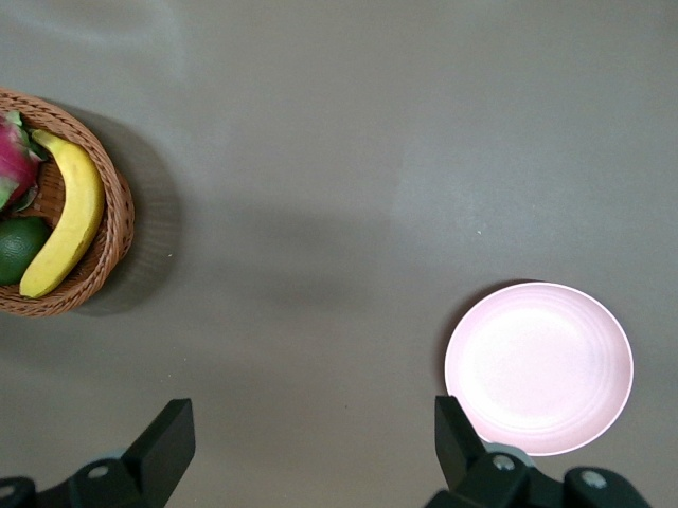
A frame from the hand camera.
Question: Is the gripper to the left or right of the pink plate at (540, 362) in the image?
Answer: left

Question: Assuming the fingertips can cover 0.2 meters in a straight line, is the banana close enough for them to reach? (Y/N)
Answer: N.

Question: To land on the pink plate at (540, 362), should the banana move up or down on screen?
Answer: down

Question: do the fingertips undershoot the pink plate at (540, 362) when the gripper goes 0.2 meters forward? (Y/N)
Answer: Y.

